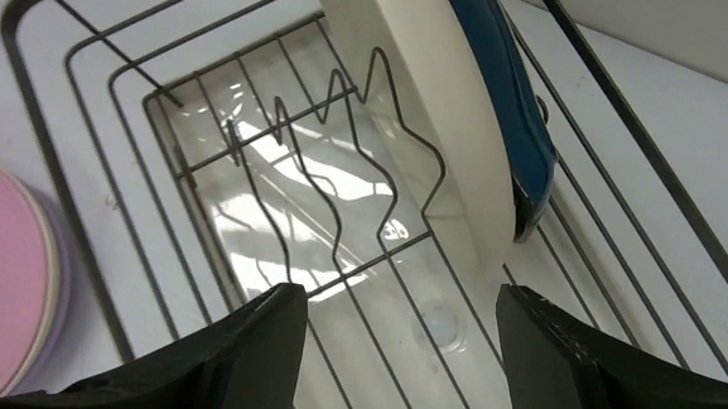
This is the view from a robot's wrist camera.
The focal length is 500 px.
- Along the gripper's pointing direction, how far is the fingertip plane from the zigzag divider?
A. 4.1 in
B. 2.2 in
C. 7.6 in
- C. 7.6 in
- Tell me whether the jaws would still fall short of the dark blue plate at (x=499, y=63) once pushed 2 in along their axis.
A. No
B. Yes
- B. Yes
- Please report the left/right offset of the cream plate at (x=416, y=76) from the gripper. Measure in inches.
- Right by 0.2 in.
- L/R offset to the zigzag divider from the tips?
A. right by 2.9 in
B. left by 2.9 in
- B. left by 2.9 in
- Which way, and how far, should the hand shift sideways to be centered on the dark blue plate at (x=499, y=63)?
A. right by 1.6 in
B. left by 1.6 in
- A. right by 1.6 in
- tcp to the cream plate at (x=416, y=76) along the approach axis, how far
A. 1.7 in
B. 1.1 in
- A. 1.7 in
